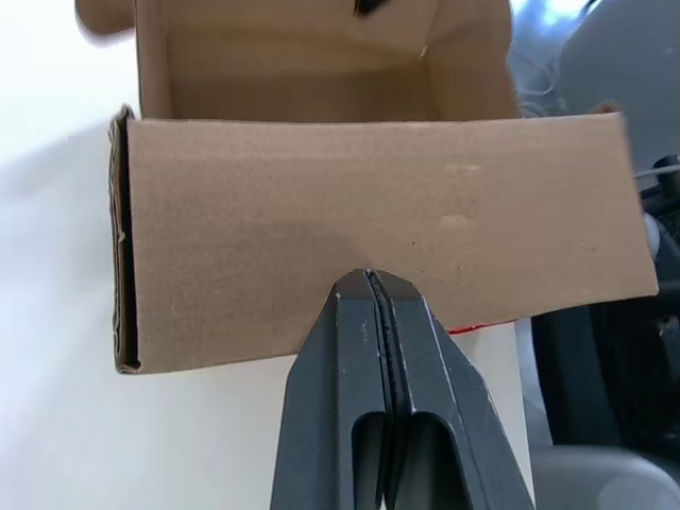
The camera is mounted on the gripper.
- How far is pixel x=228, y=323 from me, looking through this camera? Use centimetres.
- About 9.1 centimetres.
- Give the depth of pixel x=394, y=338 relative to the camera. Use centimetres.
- The camera is 6.7 centimetres from pixel x=394, y=338.
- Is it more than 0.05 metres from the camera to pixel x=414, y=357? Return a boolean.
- True
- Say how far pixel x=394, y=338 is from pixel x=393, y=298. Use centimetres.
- About 0.9 centimetres apart.
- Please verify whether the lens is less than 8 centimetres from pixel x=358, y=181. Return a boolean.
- False
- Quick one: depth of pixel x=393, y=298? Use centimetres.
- It's about 7.4 centimetres away.
